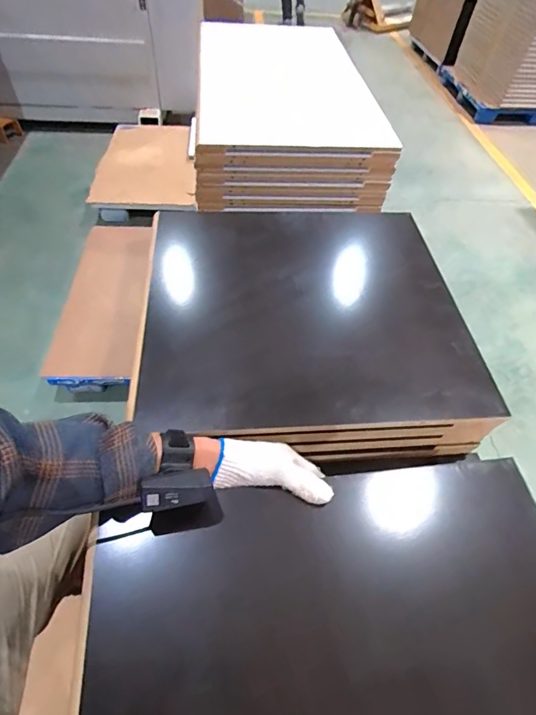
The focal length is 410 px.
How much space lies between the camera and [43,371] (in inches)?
66.15

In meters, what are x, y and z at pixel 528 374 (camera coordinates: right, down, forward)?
(1.270, 0.084, 2.005)

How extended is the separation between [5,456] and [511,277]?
110.00 inches

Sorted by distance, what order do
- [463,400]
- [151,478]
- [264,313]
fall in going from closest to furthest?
[151,478] → [463,400] → [264,313]

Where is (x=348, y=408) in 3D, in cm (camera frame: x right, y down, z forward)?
(10.5, 6.6, 53.6)

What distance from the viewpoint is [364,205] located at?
1106 millimetres

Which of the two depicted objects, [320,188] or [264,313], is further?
[320,188]

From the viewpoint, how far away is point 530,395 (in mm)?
1938

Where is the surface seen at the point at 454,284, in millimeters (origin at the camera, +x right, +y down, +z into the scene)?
(1054, -414, 2321)

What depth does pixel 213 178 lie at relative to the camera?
3.364 feet

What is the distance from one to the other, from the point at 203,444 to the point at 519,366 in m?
2.028

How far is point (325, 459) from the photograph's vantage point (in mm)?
607

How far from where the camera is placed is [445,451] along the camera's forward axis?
2.044ft

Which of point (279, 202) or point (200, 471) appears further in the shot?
point (279, 202)

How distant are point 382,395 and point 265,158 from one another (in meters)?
0.720

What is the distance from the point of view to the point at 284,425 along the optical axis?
514mm

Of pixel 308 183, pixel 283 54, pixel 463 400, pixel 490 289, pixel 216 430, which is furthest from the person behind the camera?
pixel 490 289

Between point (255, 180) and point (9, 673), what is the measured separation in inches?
41.34

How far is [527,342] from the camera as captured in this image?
2.118 m

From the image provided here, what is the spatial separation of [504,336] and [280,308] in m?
1.896

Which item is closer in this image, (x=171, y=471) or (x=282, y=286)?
(x=171, y=471)

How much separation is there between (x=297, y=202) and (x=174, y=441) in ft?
2.764

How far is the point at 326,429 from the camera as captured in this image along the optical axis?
521 mm
